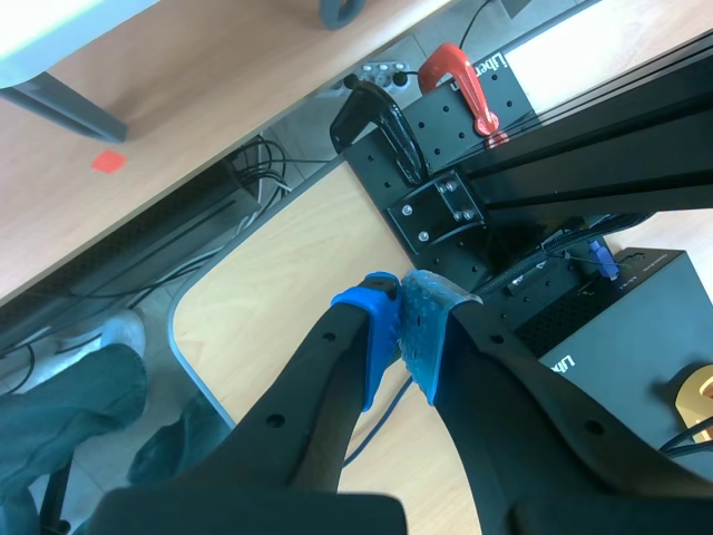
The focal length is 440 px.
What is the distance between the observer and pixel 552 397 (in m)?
0.07

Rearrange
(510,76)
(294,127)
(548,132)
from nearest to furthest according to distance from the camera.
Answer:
(548,132) → (510,76) → (294,127)

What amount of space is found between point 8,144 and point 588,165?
47.0cm

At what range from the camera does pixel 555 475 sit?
0.220 feet

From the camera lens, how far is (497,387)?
83mm

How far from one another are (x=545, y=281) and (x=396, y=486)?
269mm

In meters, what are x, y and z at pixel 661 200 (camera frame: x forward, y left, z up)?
(0.209, -0.145, 0.037)

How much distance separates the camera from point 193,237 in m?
0.72

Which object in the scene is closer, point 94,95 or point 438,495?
point 94,95

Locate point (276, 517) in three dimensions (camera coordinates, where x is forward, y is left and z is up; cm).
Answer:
(4.5, 0.9, -2.5)

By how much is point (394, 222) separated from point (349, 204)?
0.05 meters

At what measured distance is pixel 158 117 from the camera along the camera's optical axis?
40.6 centimetres

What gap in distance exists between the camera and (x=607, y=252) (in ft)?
1.41

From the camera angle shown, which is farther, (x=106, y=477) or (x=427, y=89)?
(x=106, y=477)

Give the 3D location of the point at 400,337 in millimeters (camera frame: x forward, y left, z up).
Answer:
(135, -12, -19)

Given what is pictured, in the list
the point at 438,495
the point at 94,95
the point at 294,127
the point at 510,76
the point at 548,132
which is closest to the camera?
the point at 548,132

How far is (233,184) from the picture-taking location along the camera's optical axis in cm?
59.1

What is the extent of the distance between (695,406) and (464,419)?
42.8 cm

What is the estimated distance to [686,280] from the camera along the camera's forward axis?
40.6 cm

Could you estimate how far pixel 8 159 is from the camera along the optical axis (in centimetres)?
39.0

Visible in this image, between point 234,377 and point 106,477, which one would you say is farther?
point 106,477

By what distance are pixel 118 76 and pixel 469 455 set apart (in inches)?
17.57

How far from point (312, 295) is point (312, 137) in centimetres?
70.6
